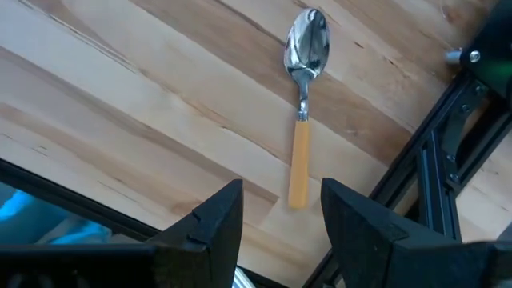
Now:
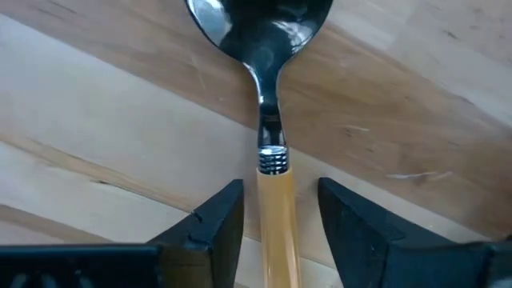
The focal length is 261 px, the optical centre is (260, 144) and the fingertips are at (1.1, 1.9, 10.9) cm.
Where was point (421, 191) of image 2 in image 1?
[356, 139]
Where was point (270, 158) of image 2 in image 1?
[301, 114]
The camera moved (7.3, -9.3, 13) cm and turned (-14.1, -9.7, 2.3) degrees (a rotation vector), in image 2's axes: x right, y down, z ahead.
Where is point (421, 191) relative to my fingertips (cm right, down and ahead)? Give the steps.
In image 1: (356, 139)
Lens distortion: small
With the camera's turn undone = (356, 139) rotated by (14.1, 9.7, -2.3) degrees = (414, 64)
Parallax in y = 64 - 191 = -127 px
Pixels from centre = 64 - 144 = -80 px
Depth = (focal length × move down - pixels from centre × move ahead) / parallax = (261 × (-9.3) - (-80) × 13) / (-127) = (-2427.3 - (-1040)) / (-127) = -1387.3 / (-127) = 10.9 cm
Right of the camera = (x - centre x) × depth / focal length = (421 - 260) × 10.9 / 261 = 6.7 cm
Down from the camera = (y - centre y) × depth / focal length = (191 - 144) × 10.9 / 261 = 2.0 cm
From the fingertips = (right, down, depth) - fingertips = (6.7, 2.0, 10.9) - (1.1, 1.9, 10.9) = (5.6, 0.1, 0.0) cm
Between the fingers? no
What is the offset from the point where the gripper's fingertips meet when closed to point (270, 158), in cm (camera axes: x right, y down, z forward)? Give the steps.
In image 1: (301, 114)
Lens distortion: small
With the camera's turn undone = (301, 114) rotated by (14.1, 9.7, -2.3) degrees = (350, 40)
Parallax in y = 40 - 158 = -118 px
Pixels from centre = 40 - 144 = -104 px
Depth = (focal length × move down - pixels from centre × move ahead) / parallax = (261 × (-9.3) - (-104) × 13) / (-118) = (-2427.3 - (-1352)) / (-118) = -1075.3 / (-118) = 9.1 cm
Right of the camera = (x - centre x) × depth / focal length = (270 - 260) × 9.1 / 261 = 0.3 cm
Down from the camera = (y - centre y) × depth / focal length = (158 - 144) × 9.1 / 261 = 0.5 cm
From the fingertips = (right, down, depth) - fingertips = (0.3, 0.5, 9.1) - (1.1, 1.9, 10.9) = (-0.8, -1.4, -1.8) cm
Between the fingers? no
